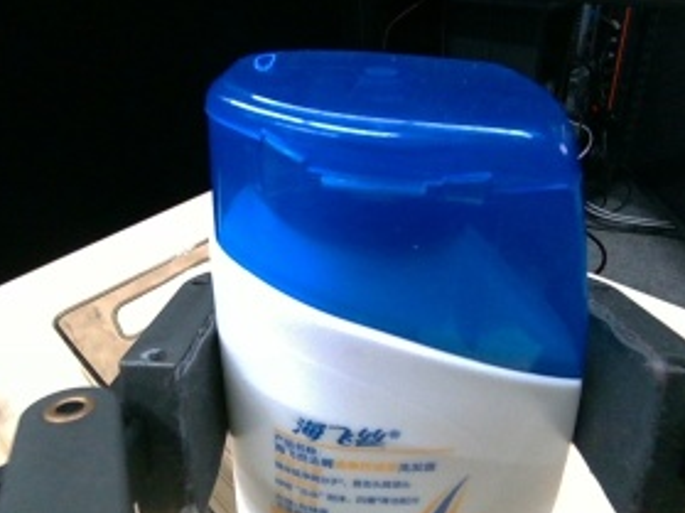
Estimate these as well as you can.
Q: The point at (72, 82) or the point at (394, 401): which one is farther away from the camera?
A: point at (72, 82)
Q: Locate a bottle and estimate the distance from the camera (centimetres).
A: (398, 327), 6.7 cm
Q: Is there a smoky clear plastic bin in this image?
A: No.
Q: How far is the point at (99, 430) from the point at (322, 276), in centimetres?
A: 3.1
